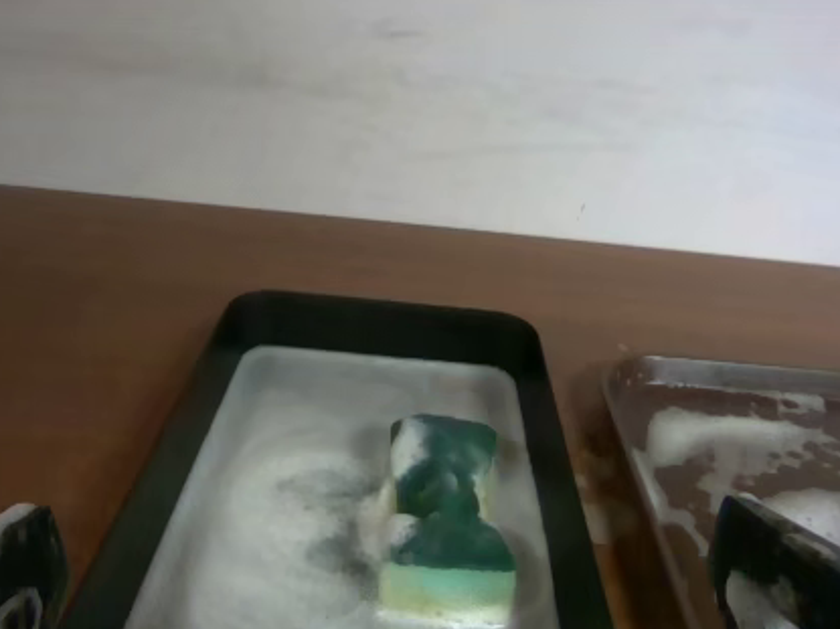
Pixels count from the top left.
**Question:** From the wrist camera, does the white foam located at 820,508 show up left or right of the gripper?
**Answer:** Right

**Question:** What depth does the camera see the white foam located at 820,508 at? In inches, please.
**Answer:** 13.4 in

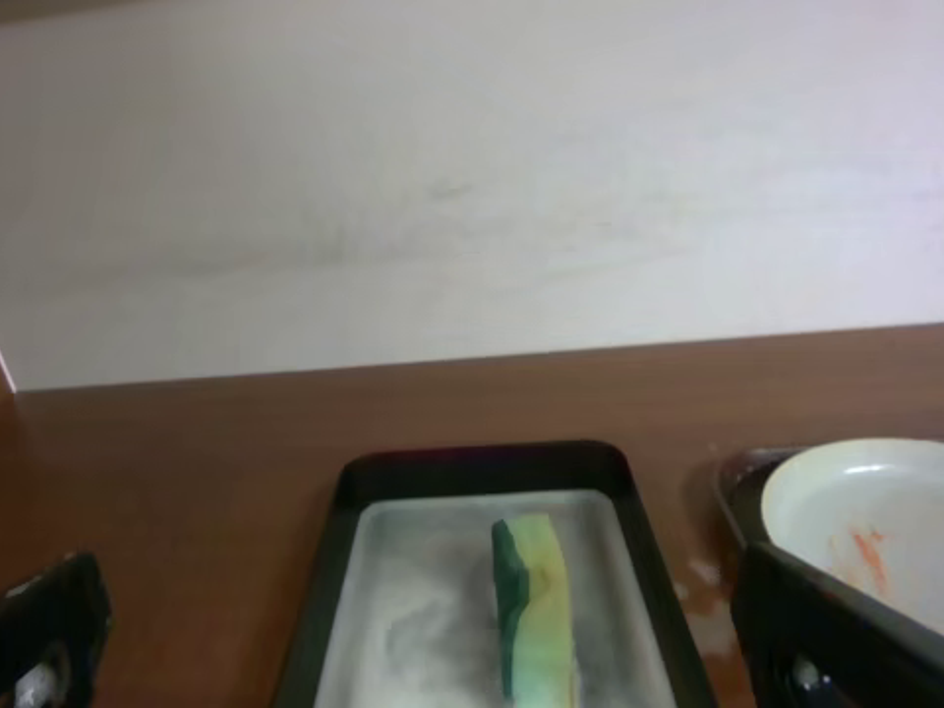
**Question:** From the wrist camera, does the sponge show up left or right of the gripper?
**Answer:** Right

**Question:** What depth does the camera see the plate located at 915,518 at? In inches, please.
**Answer:** 14.8 in

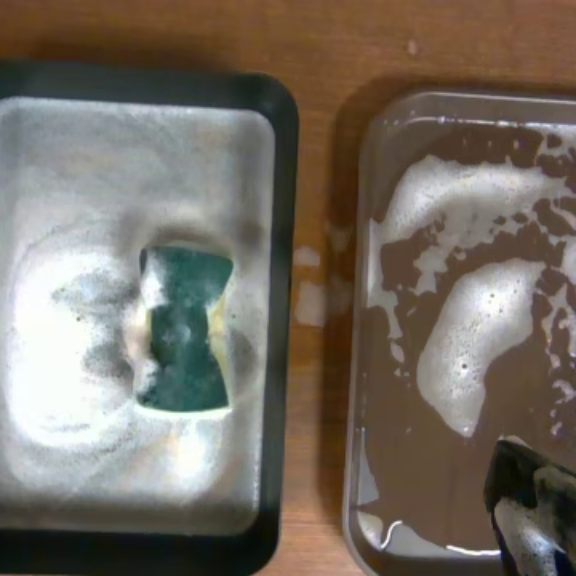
**Question:** From the wrist camera, does the sponge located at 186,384 show up left or right of the gripper?
**Answer:** Left

**Question:** What depth does the camera see the white foam located at 484,322 at? In inches, please.
**Answer:** 12.7 in

